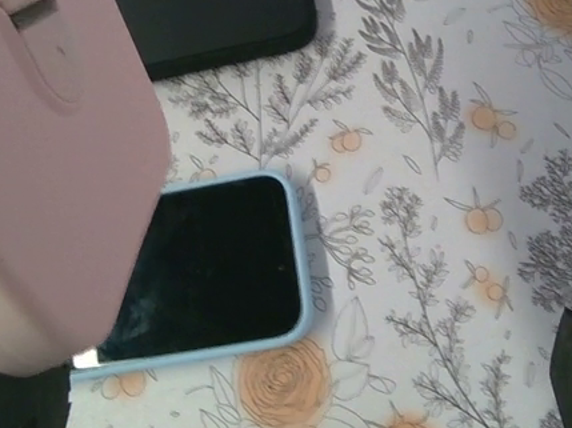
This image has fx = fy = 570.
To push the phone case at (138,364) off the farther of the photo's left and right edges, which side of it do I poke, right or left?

left

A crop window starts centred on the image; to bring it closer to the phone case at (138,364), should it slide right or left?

left

